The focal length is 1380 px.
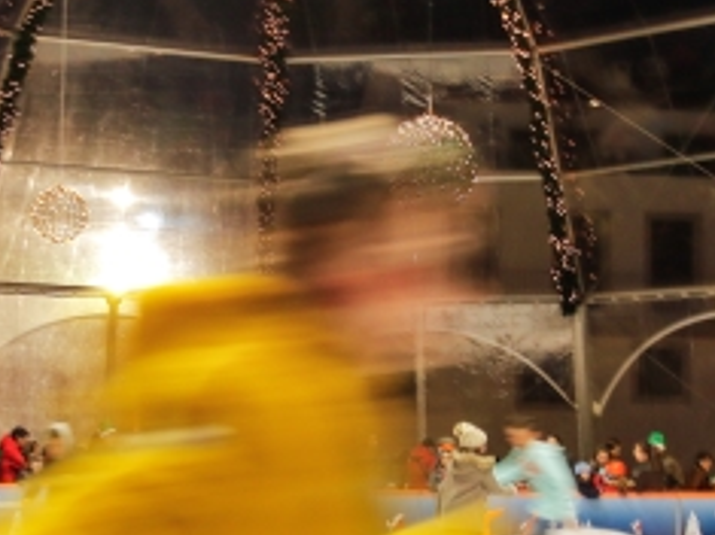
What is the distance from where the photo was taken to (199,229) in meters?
19.3

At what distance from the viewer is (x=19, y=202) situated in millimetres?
18714

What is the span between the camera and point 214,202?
63.0ft

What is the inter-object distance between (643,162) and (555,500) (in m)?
9.71

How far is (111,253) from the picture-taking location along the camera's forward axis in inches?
750

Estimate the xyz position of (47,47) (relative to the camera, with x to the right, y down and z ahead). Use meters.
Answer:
(-4.16, -2.95, 18.36)

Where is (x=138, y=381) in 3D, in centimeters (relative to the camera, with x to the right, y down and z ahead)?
(-26, 14, 163)

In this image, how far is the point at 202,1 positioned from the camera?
18592 millimetres

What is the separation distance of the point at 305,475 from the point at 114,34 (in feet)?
57.7

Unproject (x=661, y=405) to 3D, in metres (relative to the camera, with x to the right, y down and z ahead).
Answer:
(4.10, 1.87, 18.76)

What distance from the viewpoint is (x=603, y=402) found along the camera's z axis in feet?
62.6

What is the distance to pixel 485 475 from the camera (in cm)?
953

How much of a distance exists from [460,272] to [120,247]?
1760 cm

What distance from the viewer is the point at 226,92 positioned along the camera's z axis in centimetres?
1899

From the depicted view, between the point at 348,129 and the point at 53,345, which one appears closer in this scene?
the point at 348,129

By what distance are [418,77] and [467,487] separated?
10437 millimetres

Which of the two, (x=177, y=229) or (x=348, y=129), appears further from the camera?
(x=177, y=229)

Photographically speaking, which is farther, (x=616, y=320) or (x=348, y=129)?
(x=616, y=320)

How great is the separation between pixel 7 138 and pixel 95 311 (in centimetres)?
269

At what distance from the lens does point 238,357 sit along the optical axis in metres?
1.61

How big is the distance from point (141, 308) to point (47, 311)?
17.8 metres
